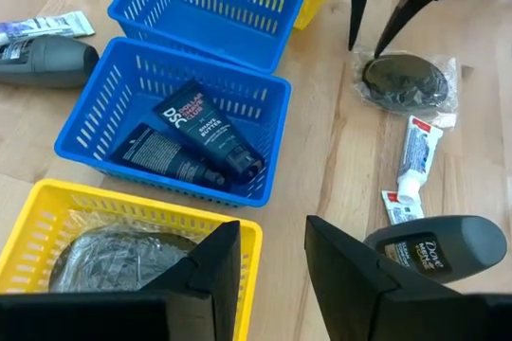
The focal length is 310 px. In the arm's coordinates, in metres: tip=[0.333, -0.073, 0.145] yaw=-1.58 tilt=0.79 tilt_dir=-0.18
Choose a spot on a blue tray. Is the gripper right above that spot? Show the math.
Blue tray: pixel (87, 142)
Where the gripper would land: (224, 273)
Offset right in the picture: about -0.112 m
Offset up in the picture: about 0.089 m
Picture right, in the arm's axes = (cos(yaw), sin(yaw)) = (cos(-1.58), sin(-1.58)) = (-0.009, -1.000)
Picture up, in the arm's axes = (-sin(yaw), cos(yaw)) = (1.000, -0.009)
Move = offset right * picture right + offset up * picture up = -0.112 * (-0.009, -1.000) + 0.089 * (1.000, -0.009) = (0.090, 0.111) m
New position = tip + move = (0.333, -0.073) + (0.090, 0.111) = (0.423, 0.038) m
Distance to move = sqrt(0.090^2 + 0.111^2) = 0.143 m
Lined up (within 0.02 m)? 0.143 >= 0.02, so no
